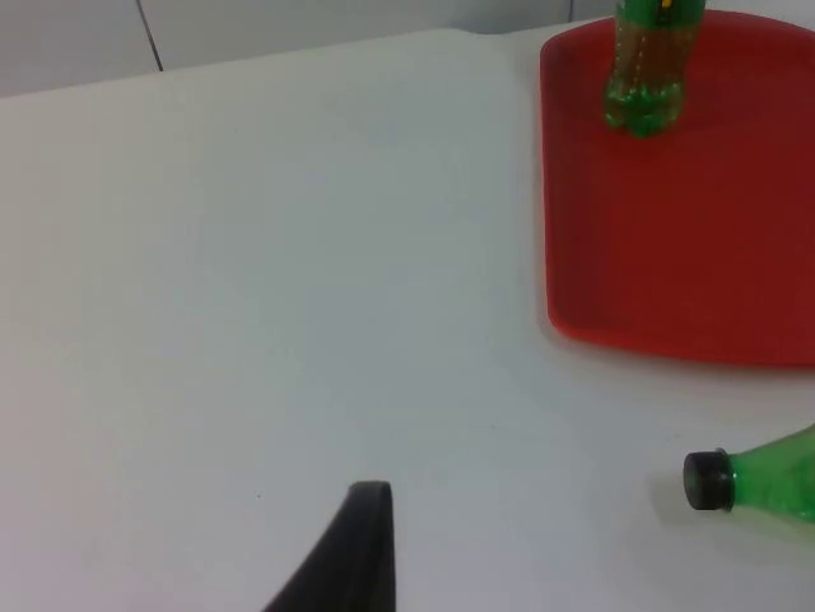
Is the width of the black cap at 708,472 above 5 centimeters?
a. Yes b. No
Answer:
b. No
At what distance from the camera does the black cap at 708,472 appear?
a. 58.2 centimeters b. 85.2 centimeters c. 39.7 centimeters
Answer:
c. 39.7 centimeters
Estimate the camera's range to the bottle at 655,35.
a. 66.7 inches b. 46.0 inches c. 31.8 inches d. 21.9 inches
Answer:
d. 21.9 inches
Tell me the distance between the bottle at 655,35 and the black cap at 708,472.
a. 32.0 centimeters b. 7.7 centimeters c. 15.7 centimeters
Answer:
a. 32.0 centimeters
